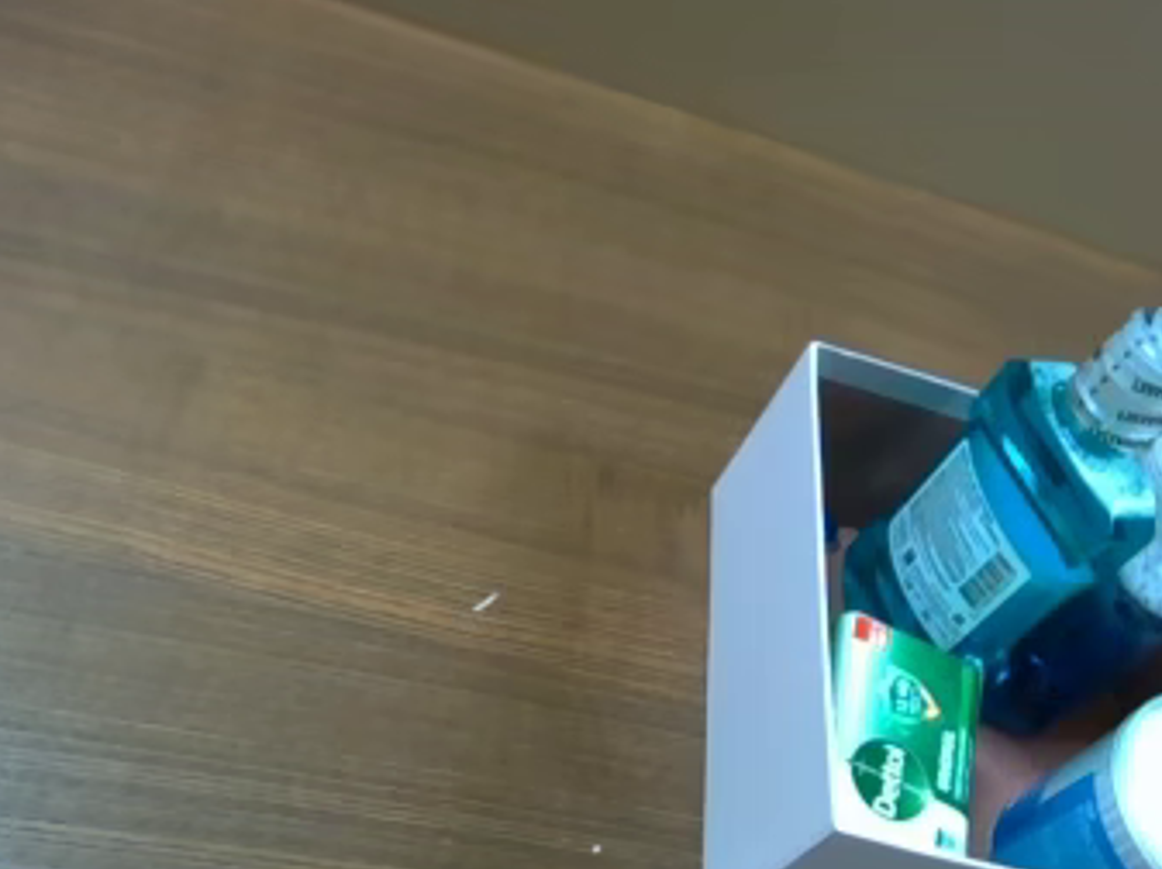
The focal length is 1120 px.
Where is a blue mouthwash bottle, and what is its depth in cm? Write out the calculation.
Position in the image: (1025, 518)
Edges: (970, 421), (1130, 557)
Size in the image = √((1130 − 970)² + (557 − 421)²) = 210 px
Actual size ≈ 7.0 cm
Depth = focal length × actual size ÷ size in the image = 1120 × 7.0 ÷ 210 = 37.3 cm
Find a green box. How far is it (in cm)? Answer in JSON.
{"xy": [901, 684], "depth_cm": 37.9}
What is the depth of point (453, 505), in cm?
43.4
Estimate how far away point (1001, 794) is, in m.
0.43
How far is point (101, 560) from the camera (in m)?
0.38
